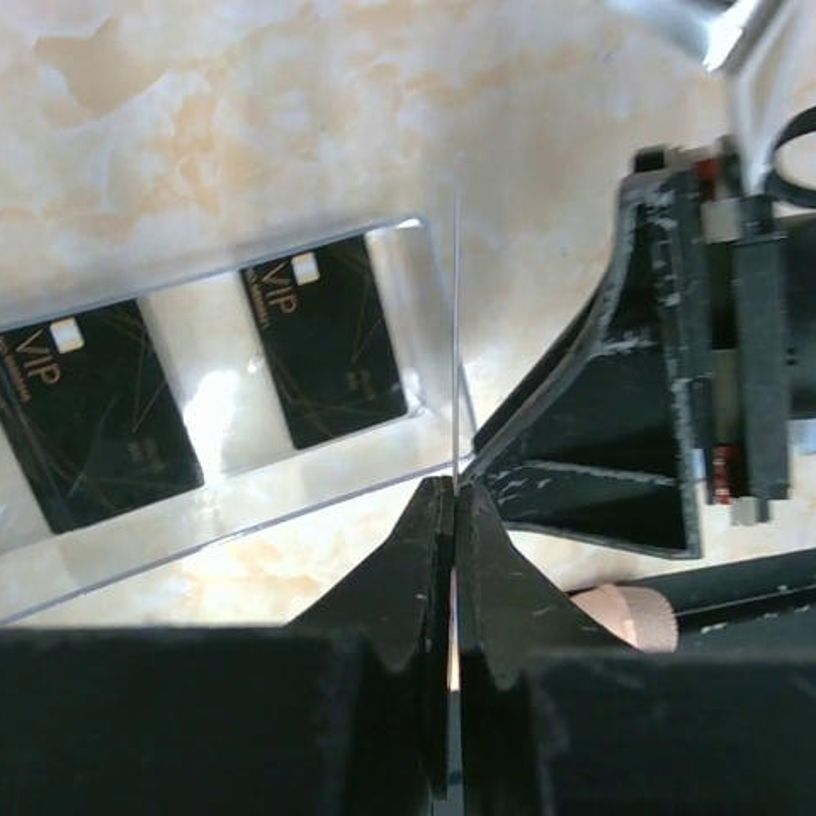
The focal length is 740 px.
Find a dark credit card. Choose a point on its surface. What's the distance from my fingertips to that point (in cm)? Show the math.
Where the fingertips would meet: at (452, 504), depth: about 14.9 cm
Dark credit card: at (72, 374), depth: about 28.5 cm
Forward = object depth - fingertip depth = 28.5 - 14.9 = 13.6 cm
Right of the fingertips: about -14.8 cm
Down from the fingertips: about -3.2 cm
Total distance = sqrt(forward^2 + right^2 + down^2) = sqrt(13.6^2 + (-14.8)^2 + (-3.2)^2) = 20.4 cm
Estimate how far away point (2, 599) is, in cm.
29.6
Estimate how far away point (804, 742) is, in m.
0.03
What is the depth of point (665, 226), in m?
0.17
